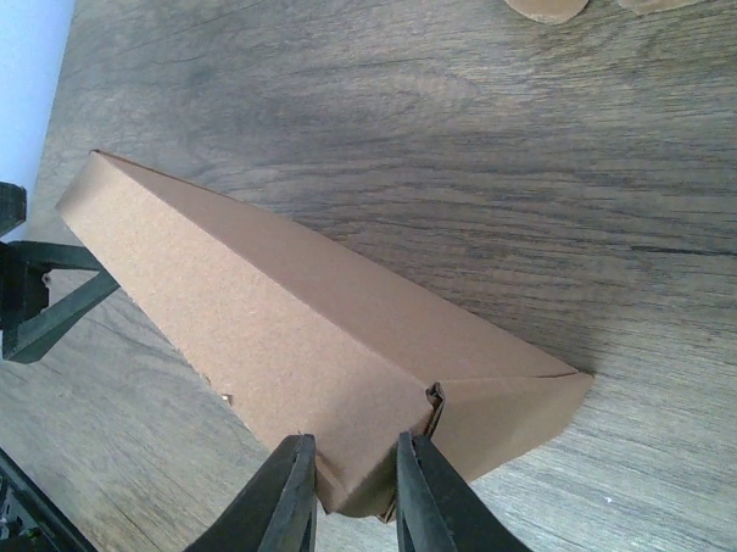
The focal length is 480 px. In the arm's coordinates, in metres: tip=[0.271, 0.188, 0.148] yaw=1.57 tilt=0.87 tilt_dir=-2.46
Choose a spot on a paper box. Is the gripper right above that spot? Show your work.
Paper box: pixel (322, 344)
Going straight down, the gripper lands at: (356, 464)
Gap right in the image ≈ -0.012 m
Gap up in the image ≈ 0.025 m
Image right, in the arm's axes = (cos(yaw), sin(yaw)) = (cos(1.57), sin(1.57)) = (0.001, 1.000)
Image up, in the arm's axes = (-sin(yaw), cos(yaw)) = (-1.000, 0.001)
Move = gap right × image right + gap up × image up = -0.012 × (0.001, 1.000) + 0.025 × (-1.000, 0.001) = (-0.025, -0.012) m
Target = tip + move = (0.271, 0.188) + (-0.025, -0.012) = (0.246, 0.176) m
Distance to move = √((-0.025)² + (-0.012)²) = 0.028 m
Lined up (within 0.02 m)? 0.028 ≥ 0.02, so no
